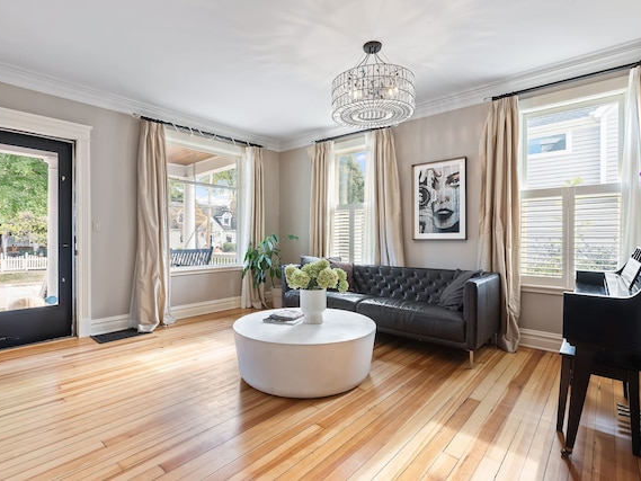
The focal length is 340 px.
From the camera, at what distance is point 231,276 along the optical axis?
5374 mm

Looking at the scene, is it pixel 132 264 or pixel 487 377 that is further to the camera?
pixel 132 264

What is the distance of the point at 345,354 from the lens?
243cm

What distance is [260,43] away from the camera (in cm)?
287

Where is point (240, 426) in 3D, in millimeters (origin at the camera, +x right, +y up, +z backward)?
(-490, -1132, -2053)

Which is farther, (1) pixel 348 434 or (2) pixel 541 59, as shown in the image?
(2) pixel 541 59

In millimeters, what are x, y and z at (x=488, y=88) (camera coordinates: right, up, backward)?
(1819, 1655, -3772)

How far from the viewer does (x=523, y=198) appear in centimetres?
367

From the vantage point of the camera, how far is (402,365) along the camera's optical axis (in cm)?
311

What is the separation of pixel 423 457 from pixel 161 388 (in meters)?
1.92

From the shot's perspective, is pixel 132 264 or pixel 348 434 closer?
pixel 348 434

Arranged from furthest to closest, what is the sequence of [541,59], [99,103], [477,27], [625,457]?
[99,103], [541,59], [477,27], [625,457]

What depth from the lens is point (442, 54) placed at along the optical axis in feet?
10.2

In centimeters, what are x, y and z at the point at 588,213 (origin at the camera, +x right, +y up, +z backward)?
(254, 26, -333)

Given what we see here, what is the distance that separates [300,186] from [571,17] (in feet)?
12.8

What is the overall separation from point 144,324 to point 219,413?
2.40 meters

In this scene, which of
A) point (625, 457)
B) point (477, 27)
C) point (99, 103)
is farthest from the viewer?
point (99, 103)

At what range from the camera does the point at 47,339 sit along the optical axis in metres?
3.61

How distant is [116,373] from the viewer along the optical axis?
2.83 m

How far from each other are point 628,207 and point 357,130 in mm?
3071

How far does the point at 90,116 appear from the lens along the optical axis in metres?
3.81

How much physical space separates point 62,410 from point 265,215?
4.03 meters

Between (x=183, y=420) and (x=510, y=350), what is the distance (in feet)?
10.2
